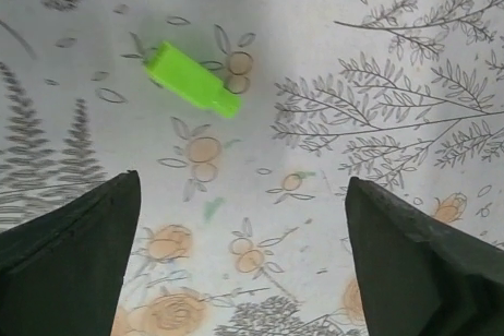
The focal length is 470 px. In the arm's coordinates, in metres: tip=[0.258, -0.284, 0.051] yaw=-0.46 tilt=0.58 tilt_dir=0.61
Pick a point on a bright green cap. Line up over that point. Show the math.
Bright green cap: pixel (174, 69)
Spot straight below the gripper: (209, 144)
Offset right in the image ~ -0.013 m
Offset up in the image ~ 0.034 m
Image right, in the arm's axes = (cos(yaw), sin(yaw)) = (cos(-0.46), sin(-0.46)) = (0.896, -0.444)
Image up, in the arm's axes = (-sin(yaw), cos(yaw)) = (0.444, 0.896)
Move = offset right * image right + offset up * image up = -0.013 * (0.896, -0.444) + 0.034 * (0.444, 0.896) = (0.003, 0.036) m
New position = tip + move = (0.258, -0.284) + (0.003, 0.036) = (0.261, -0.248) m
Distance to move = sqrt(0.003**2 + 0.036**2) = 0.036 m
Lined up before moving (within 0.02 m)? 0.036 >= 0.02, so no
